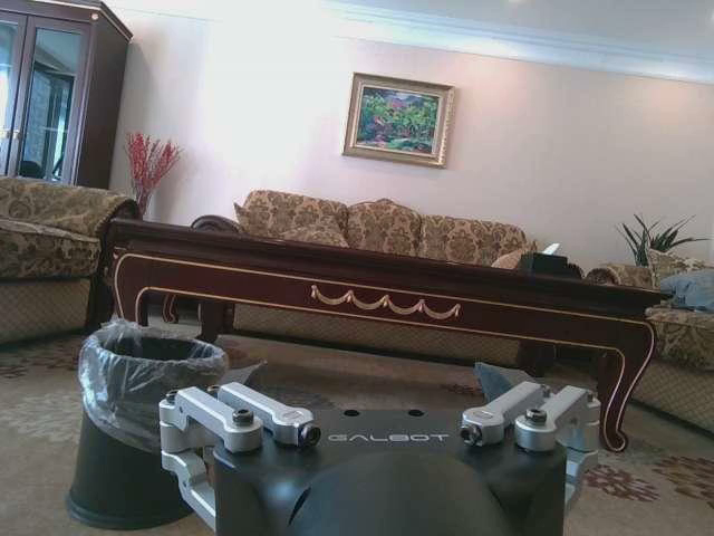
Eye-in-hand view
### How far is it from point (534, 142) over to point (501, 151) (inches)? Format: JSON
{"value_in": 11}

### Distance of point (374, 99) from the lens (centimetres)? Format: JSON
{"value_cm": 342}

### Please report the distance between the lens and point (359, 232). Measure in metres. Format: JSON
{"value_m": 3.11}

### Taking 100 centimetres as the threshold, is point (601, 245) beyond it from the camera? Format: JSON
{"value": true}

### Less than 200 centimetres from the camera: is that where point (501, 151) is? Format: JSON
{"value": false}

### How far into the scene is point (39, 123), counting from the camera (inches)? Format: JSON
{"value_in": 122}

